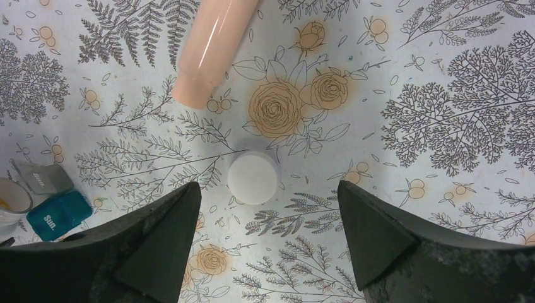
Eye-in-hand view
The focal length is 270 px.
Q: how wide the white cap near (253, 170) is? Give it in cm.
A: 3.9 centimetres.
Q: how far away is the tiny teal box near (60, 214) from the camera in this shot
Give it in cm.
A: 22.3 centimetres.
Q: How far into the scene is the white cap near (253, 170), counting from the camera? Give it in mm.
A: 203 millimetres.
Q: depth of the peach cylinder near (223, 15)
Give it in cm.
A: 16.7 centimetres.
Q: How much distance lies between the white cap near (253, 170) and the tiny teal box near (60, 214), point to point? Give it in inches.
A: 6.6 inches.
